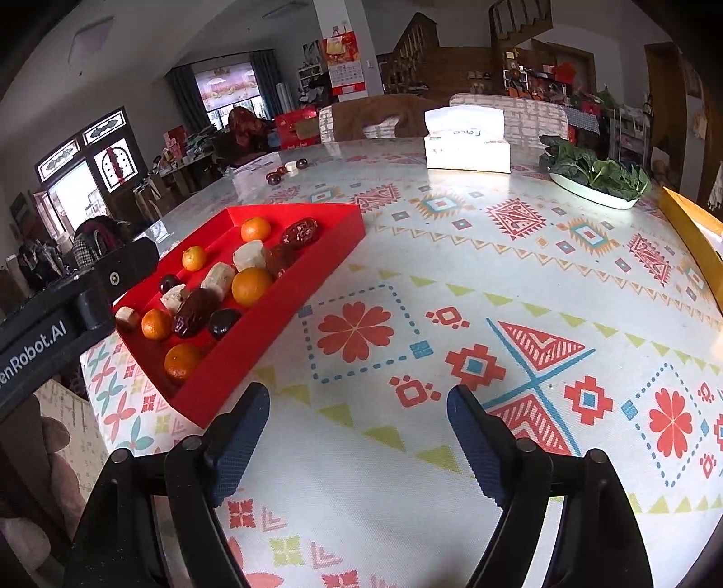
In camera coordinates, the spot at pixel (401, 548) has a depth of 8.9 cm.
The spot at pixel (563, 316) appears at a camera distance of 15.7 cm.
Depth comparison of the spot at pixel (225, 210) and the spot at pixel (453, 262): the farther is the spot at pixel (225, 210).
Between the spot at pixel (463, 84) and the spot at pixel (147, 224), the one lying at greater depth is the spot at pixel (147, 224).
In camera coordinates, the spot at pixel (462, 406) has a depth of 9.4 cm.
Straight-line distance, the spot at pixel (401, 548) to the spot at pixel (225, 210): 42.4 cm.
